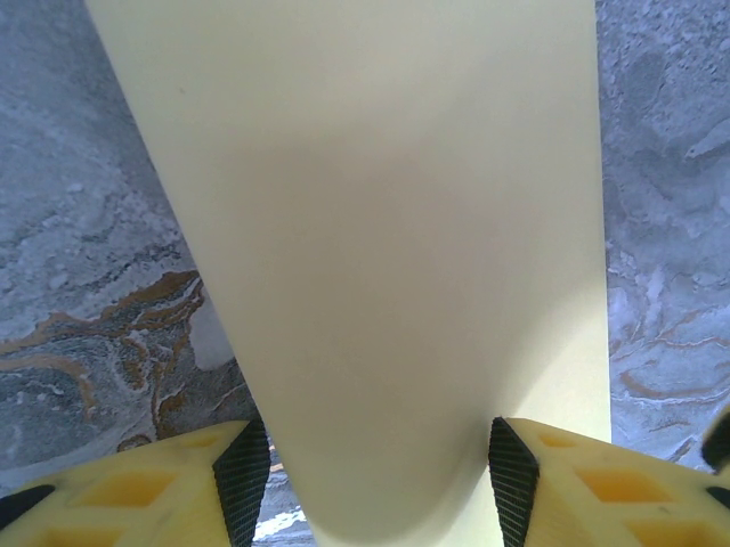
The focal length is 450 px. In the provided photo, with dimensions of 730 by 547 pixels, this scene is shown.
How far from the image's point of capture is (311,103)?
0.07m

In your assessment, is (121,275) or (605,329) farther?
(605,329)

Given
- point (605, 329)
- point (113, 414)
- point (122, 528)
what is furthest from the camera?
point (605, 329)

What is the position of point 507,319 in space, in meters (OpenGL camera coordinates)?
(0.031, -0.010, -0.101)

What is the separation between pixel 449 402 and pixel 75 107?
3.53 inches

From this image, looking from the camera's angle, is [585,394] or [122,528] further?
[585,394]

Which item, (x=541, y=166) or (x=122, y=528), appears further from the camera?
(x=541, y=166)

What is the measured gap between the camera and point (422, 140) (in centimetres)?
8.1

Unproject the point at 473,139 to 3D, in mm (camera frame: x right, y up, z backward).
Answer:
(20, 25, -84)

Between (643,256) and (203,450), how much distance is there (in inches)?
4.33

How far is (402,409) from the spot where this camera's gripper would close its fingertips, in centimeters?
1.0

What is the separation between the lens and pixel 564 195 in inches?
3.82

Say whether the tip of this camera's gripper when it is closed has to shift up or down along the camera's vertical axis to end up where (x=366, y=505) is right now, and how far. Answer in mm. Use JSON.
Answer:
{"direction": "down", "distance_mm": 20}

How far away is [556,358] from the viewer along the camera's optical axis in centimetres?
11.1

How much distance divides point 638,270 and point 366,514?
0.09 metres

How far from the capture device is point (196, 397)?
85 mm

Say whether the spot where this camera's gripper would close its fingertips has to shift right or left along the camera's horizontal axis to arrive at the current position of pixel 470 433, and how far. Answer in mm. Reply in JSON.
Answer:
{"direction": "right", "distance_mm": 23}

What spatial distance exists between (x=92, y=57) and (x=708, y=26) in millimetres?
120

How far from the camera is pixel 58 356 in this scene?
2.94 inches

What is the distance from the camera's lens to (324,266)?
0.271 ft

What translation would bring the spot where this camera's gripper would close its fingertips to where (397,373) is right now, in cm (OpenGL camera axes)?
(0.4, 1.4, -0.2)

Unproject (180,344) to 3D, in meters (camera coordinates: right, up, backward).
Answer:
(-0.034, -0.013, -0.081)

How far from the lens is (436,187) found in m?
0.09

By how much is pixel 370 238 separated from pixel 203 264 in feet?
0.10

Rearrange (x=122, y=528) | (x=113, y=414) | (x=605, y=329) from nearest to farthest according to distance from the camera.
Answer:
1. (x=122, y=528)
2. (x=113, y=414)
3. (x=605, y=329)

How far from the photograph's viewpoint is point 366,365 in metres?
0.09
